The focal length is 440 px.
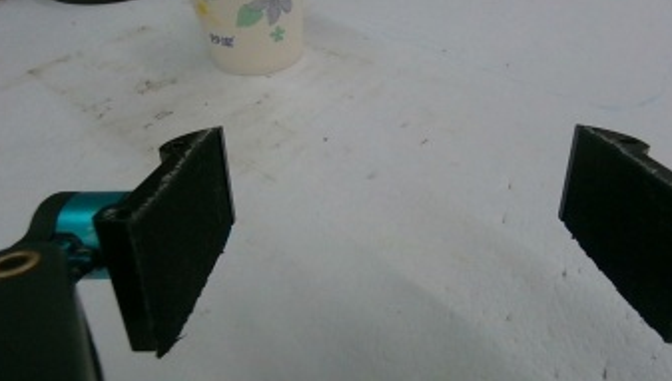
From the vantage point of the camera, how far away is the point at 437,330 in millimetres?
130

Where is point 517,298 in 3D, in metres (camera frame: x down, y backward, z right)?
(0.034, -0.136, 0.058)

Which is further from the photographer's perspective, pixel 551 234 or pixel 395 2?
pixel 395 2

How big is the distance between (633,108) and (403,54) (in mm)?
123

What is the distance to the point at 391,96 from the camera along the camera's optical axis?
0.718ft

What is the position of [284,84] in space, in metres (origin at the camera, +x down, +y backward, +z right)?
(-0.056, -0.231, -0.027)

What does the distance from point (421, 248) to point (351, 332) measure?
0.04 metres

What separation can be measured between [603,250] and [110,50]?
0.28 meters

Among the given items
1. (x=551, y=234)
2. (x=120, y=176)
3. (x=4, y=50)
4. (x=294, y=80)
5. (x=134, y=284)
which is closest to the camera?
(x=134, y=284)

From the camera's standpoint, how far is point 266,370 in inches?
4.94

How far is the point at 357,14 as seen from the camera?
291mm

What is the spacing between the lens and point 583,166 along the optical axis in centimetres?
9.7

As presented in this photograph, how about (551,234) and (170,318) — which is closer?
(170,318)

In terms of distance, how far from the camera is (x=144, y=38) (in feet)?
0.91

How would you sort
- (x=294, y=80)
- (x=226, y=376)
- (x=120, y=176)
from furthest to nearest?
(x=294, y=80) → (x=120, y=176) → (x=226, y=376)

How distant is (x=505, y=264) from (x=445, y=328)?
0.03 meters

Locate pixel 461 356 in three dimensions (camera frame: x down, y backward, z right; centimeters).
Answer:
(4.8, -12.5, 3.6)

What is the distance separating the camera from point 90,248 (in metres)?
0.08

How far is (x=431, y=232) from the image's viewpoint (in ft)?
0.52

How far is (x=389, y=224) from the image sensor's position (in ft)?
0.53

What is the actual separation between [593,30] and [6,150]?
0.33 metres

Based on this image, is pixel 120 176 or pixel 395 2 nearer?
pixel 120 176

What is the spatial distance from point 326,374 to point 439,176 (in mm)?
90
